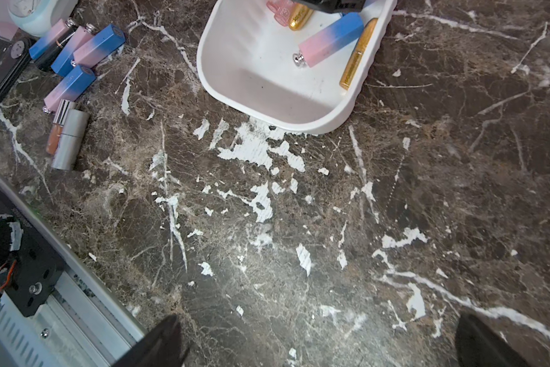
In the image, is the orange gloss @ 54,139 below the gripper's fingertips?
Nope.

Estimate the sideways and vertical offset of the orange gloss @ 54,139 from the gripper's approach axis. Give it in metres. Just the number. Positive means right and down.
-0.346, 0.077

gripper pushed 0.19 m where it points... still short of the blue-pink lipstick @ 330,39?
Yep.

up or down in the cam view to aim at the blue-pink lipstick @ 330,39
up

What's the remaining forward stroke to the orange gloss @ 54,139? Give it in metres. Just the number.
0.270

